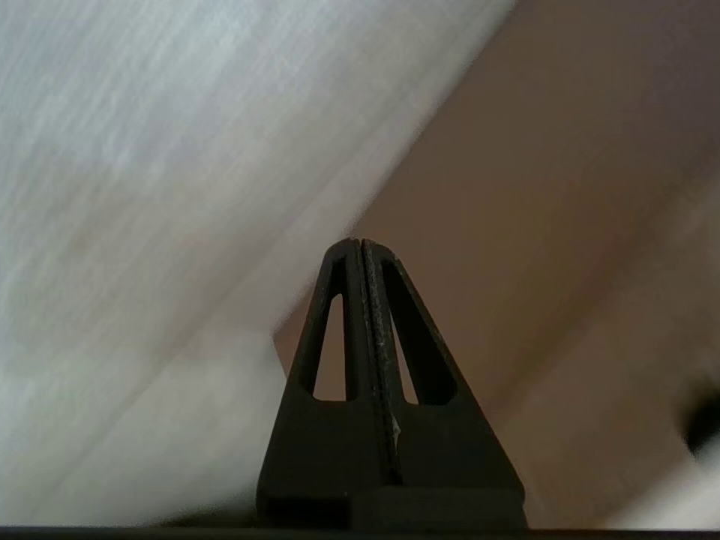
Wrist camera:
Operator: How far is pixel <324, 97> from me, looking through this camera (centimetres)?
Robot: About 19.3 cm.
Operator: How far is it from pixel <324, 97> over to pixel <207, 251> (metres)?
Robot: That's roughly 0.089 m.
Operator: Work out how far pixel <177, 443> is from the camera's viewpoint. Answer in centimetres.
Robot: 34.5 cm or so.
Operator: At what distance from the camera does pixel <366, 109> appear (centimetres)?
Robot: Roughly 20.7 cm.
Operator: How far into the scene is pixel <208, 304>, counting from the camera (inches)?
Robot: That's 9.9 in.
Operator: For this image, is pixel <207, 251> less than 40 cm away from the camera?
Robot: Yes
